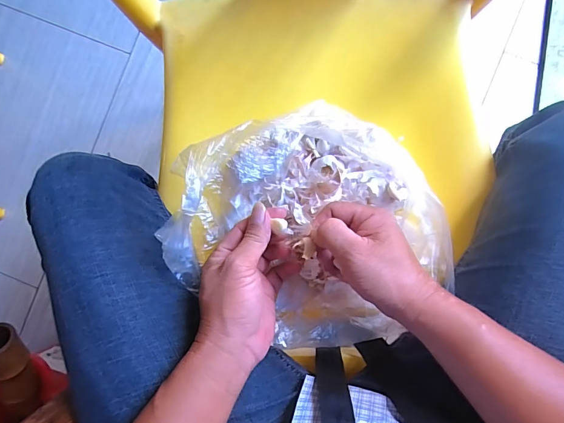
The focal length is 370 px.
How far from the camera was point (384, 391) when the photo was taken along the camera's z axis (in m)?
0.34

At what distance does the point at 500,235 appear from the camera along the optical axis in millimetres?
350

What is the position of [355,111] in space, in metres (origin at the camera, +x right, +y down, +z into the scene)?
(0.087, -0.119, 0.435)

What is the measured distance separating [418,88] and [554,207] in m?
0.18

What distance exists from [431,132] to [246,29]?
0.24 m

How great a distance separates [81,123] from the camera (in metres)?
0.90

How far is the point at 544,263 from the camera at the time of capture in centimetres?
31.1

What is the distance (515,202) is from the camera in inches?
13.91

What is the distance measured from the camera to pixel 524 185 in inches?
13.93

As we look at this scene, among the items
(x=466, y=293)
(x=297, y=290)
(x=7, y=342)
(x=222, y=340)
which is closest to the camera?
(x=222, y=340)

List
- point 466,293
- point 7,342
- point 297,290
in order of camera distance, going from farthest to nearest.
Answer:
point 7,342
point 297,290
point 466,293

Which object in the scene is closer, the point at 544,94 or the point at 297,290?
the point at 297,290

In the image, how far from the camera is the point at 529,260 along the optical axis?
31.9 centimetres

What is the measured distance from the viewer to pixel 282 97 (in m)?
0.43

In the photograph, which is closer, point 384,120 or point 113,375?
point 113,375

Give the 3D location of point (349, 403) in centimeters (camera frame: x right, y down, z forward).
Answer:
(5.8, 16.6, 31.9)

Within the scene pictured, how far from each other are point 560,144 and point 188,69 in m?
0.39

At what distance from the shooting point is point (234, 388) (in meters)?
0.29

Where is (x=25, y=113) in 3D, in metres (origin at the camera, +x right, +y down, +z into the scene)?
(-0.638, -0.243, 0.921)

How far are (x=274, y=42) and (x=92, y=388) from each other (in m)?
0.39

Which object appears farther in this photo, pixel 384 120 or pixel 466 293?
pixel 384 120

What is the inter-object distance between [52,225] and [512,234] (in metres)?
0.44

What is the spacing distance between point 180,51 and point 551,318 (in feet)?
1.46
